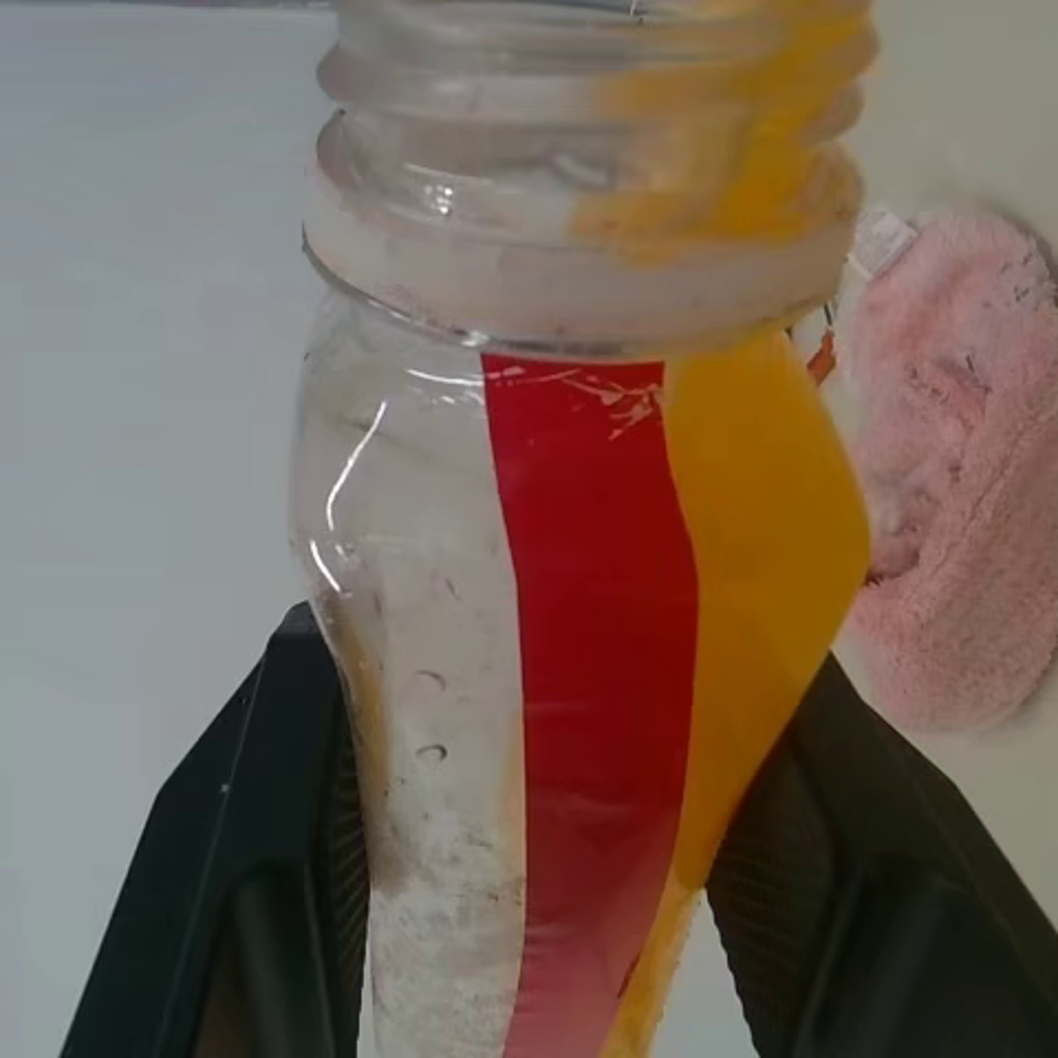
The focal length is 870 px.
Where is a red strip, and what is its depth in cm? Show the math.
Location: (609, 827)
Opposite edges: (526, 706), (689, 702)
Size in pixels = sqrt((689 - 526)^2 + (706 - 702)^2) = 163 px
Real size: about 1.2 cm
Depth = focal length * real size / size in pixels = 870 * 1.2 / 163 = 6.4 cm
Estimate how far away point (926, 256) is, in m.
0.364
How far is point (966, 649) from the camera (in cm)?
29.5
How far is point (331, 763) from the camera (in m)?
0.068
